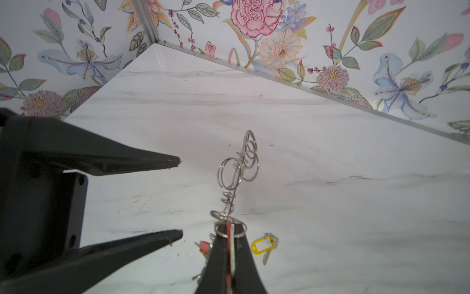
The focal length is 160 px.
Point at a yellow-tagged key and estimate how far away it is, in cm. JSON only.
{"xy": [263, 245], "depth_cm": 33.2}
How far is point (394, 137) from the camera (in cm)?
46.0
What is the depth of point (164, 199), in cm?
37.8
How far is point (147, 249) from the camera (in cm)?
9.8
